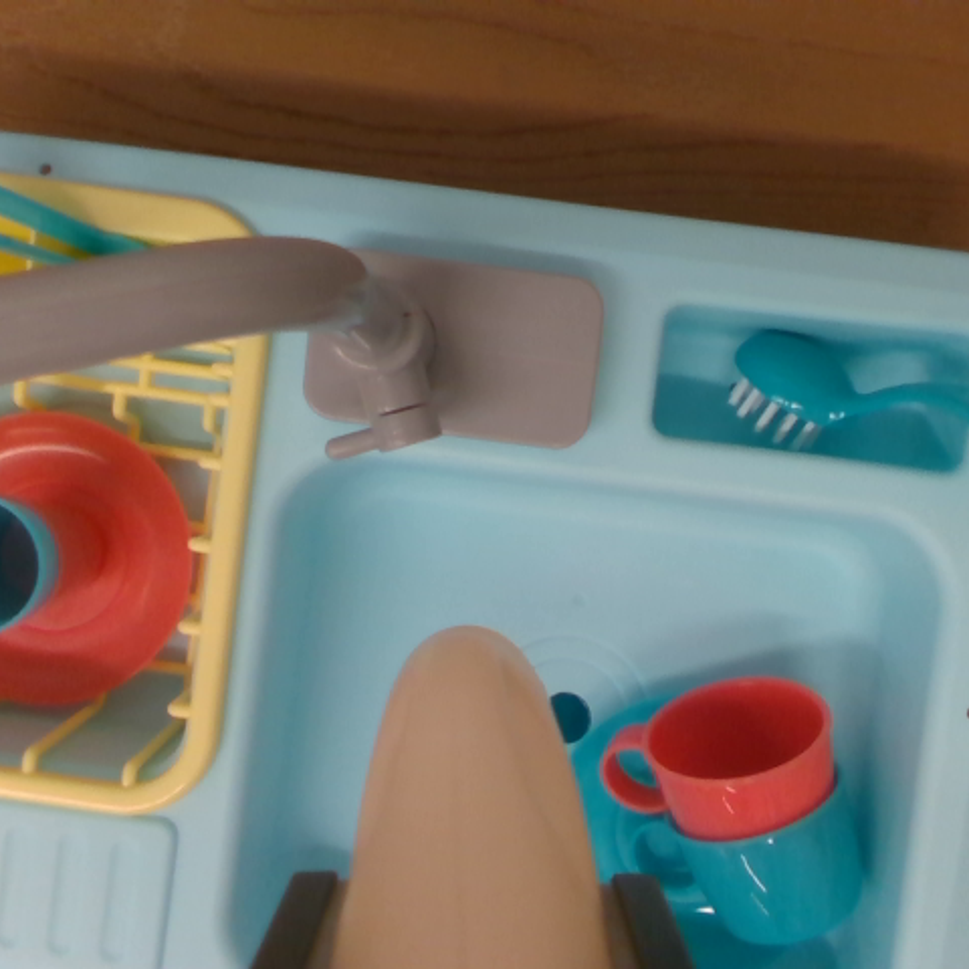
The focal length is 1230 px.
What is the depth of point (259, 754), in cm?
39.0
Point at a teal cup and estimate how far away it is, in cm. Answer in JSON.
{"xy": [784, 873], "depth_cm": 38.1}
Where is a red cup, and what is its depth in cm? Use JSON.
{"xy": [743, 751], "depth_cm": 40.8}
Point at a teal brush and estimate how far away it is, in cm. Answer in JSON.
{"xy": [875, 404], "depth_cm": 37.0}
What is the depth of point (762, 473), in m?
0.368
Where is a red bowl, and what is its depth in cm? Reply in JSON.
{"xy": [97, 546], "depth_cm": 41.6}
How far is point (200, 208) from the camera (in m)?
0.362
